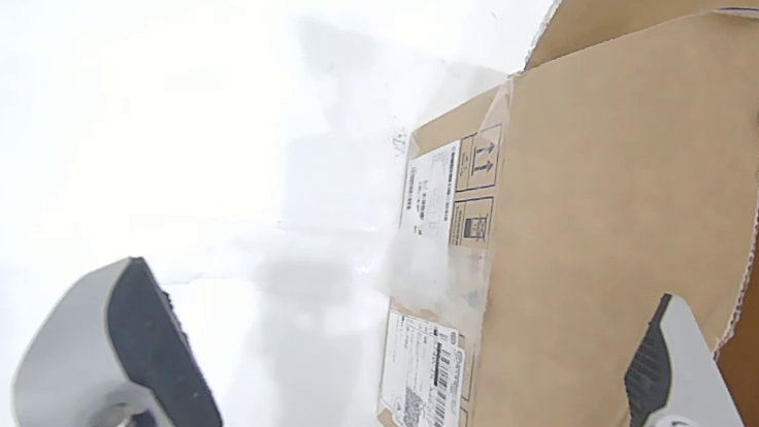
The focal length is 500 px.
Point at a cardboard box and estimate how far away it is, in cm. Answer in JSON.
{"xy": [746, 42], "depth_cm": 15.0}
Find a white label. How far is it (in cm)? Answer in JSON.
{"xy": [430, 182], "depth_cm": 34.3}
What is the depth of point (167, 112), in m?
0.336
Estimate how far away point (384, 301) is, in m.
0.405
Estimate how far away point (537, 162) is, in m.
0.228
